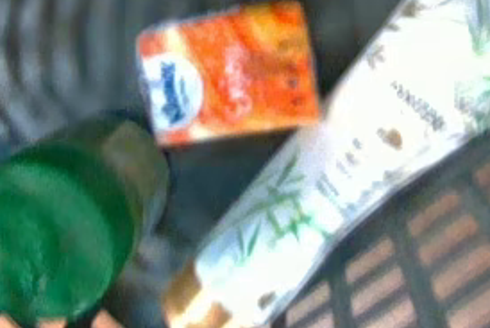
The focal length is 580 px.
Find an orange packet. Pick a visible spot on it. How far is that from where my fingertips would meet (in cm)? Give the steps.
Where the fingertips would meet: pixel (237, 324), depth: about 9.5 cm
Orange packet: pixel (226, 72), depth: about 25.3 cm
Ahead = object depth - fingertip depth = 25.3 - 9.5 = 15.8 cm
Right of the fingertips: about -0.6 cm
Down from the fingertips: about -5.4 cm
Distance = sqrt(ahead^2 + right^2 + down^2) = sqrt(15.8^2 + (-0.6)^2 + (-5.4)^2) = 16.7 cm
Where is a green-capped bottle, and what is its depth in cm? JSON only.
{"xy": [42, 224], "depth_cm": 21.2}
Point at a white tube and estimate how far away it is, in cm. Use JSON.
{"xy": [385, 135], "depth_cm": 23.5}
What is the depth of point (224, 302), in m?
0.250
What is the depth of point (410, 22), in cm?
24.1
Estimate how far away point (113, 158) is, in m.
0.237
